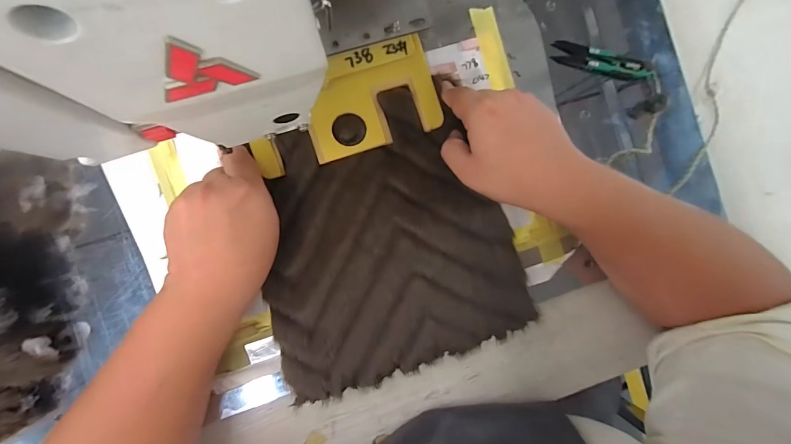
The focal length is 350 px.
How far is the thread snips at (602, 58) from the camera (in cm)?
36.8
